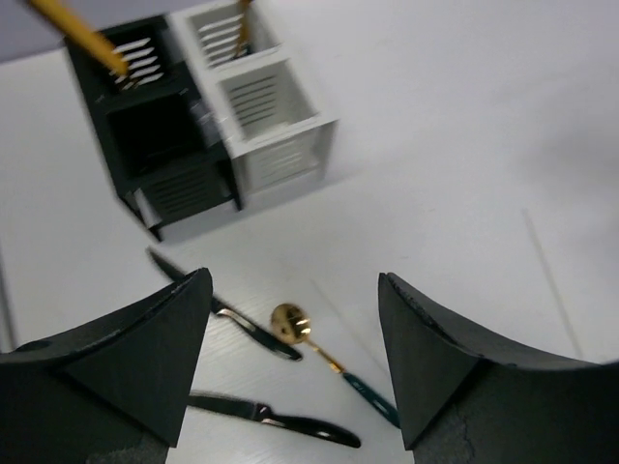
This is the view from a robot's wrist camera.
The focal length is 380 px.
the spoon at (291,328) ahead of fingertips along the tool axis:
0.100 metres
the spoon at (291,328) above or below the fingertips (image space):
below
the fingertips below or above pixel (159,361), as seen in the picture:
above
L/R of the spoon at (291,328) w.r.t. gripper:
left
